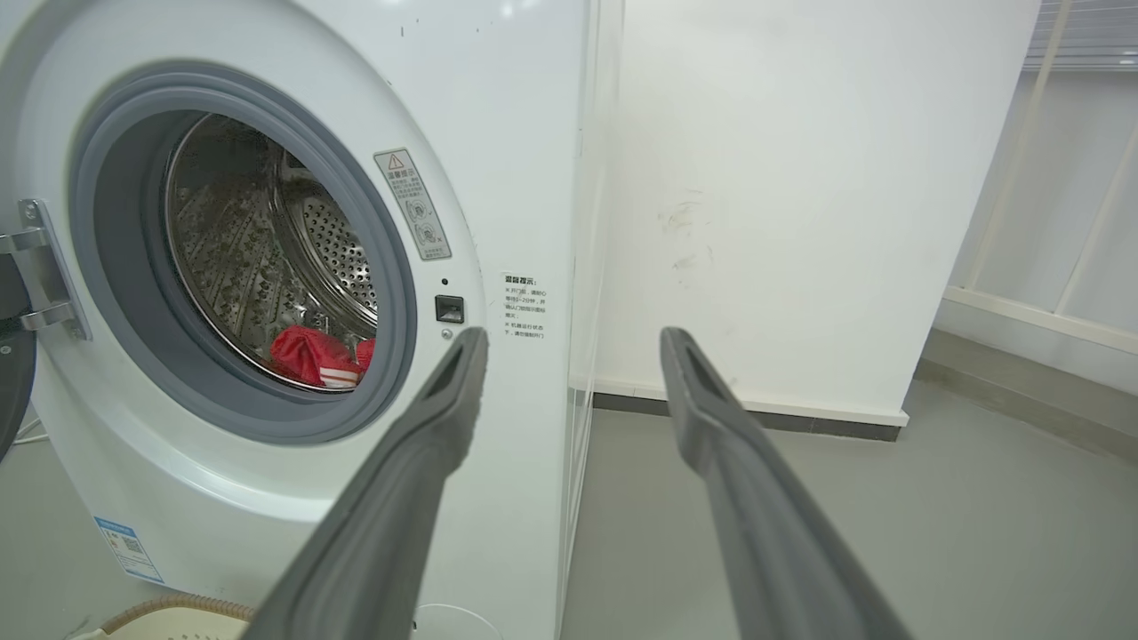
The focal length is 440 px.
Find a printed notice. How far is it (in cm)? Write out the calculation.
Location: (527, 318)
Endpoints: (525, 276), (525, 339)
Apparent size = 339 - 276 = 63 px
Physical size ≈ 4.8 cm
Depth = focal length · physical size / apparent size = 440 · 4.8 / 63 = 33.5 cm
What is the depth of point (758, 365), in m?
0.950
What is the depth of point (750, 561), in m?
0.065
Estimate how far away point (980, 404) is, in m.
1.118
